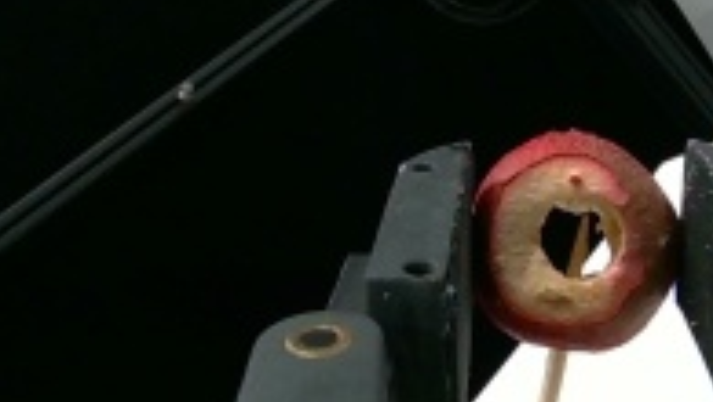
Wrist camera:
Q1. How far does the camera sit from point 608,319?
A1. Roughly 0.09 m

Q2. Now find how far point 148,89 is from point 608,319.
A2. Roughly 1.23 m

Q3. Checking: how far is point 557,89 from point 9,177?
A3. Roughly 0.91 m

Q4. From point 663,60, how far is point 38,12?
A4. Roughly 1.02 m

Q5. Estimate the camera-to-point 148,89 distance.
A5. Roughly 1.26 m

